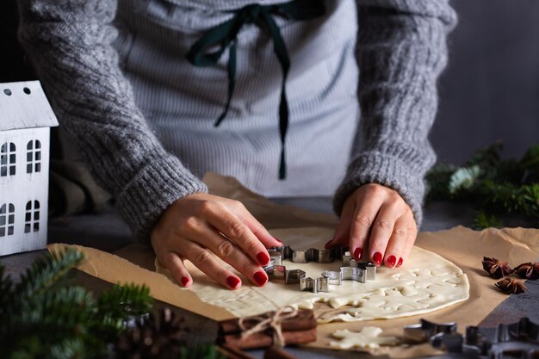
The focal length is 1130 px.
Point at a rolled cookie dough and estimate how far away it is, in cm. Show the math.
Pixel: (347, 298)
Endpoints: (158, 269), (468, 285)
Apparent size = √((468 − 158)² + (285 − 269)²) = 310 px
Physical size ≈ 30.4 cm
Depth = focal length × physical size ÷ apparent size = 1130 × 30.4 ÷ 310 = 110.8 cm
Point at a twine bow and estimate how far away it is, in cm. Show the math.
Pixel: (269, 324)
Endpoints: (242, 331), (297, 314)
Apparent size = √((297 − 242)² + (331 − 314)²) = 58 px
Physical size ≈ 4.9 cm
Depth = focal length × physical size ÷ apparent size = 1130 × 4.9 ÷ 58 = 95.5 cm
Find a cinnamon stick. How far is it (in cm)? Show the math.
Pixel: (285, 326)
Endpoints: (219, 327), (315, 320)
Apparent size = √((315 − 219)² + (327 − 320)²) = 96 px
Physical size ≈ 8.3 cm
Depth = focal length × physical size ÷ apparent size = 1130 × 8.3 ÷ 96 = 97.7 cm
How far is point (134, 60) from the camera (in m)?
1.493
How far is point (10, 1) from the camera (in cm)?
156.5
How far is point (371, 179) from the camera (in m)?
1.266
